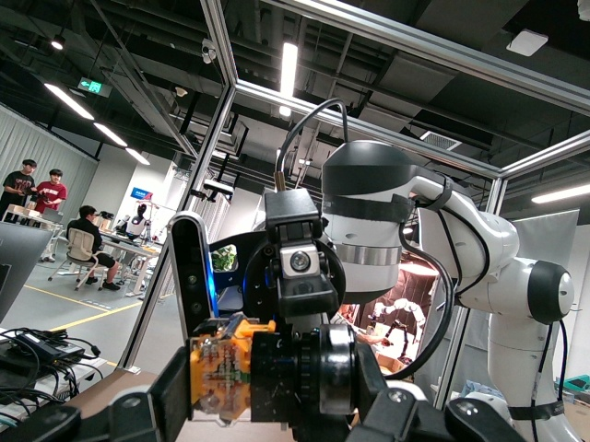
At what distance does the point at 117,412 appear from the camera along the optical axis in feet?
0.347

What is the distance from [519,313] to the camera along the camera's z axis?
0.546m

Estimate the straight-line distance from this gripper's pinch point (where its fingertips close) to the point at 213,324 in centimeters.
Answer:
3.7

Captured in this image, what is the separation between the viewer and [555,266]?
1.742 ft

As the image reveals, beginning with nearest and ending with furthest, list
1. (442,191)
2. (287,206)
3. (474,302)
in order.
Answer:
(287,206), (442,191), (474,302)

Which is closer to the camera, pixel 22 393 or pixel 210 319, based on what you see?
pixel 210 319

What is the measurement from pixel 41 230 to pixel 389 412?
3.856ft

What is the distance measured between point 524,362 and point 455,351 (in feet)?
2.620

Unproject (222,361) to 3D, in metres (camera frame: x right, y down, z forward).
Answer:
(-0.029, 0.052, 0.135)

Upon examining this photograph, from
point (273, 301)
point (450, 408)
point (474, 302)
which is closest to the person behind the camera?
point (450, 408)

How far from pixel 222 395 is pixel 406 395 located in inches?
2.65

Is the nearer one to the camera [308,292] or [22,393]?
[308,292]

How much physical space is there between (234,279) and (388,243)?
0.650 ft

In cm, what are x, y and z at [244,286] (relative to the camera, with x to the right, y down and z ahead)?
(-3.3, 3.8, 22.2)

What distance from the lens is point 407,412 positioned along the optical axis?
10.3 centimetres

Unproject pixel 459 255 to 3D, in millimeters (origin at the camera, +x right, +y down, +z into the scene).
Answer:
(232, 44, 510)

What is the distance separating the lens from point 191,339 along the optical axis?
0.453 ft

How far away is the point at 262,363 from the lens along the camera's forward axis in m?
0.134

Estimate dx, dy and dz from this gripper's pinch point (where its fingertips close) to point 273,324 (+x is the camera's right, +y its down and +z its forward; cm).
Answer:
(0.0, -2.0, -1.3)

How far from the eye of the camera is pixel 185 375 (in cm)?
14.0

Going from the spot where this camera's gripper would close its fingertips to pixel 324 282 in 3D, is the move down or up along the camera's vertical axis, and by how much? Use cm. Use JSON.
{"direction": "up", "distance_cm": 3.6}

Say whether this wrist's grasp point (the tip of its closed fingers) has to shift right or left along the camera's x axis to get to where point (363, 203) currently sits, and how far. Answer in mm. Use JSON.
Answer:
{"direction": "right", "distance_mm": 80}

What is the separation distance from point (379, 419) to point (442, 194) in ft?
1.319

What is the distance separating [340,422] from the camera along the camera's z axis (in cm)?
15.2

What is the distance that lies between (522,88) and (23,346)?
1.594 meters

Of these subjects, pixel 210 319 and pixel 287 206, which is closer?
pixel 210 319

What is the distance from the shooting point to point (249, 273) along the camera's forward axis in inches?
8.98
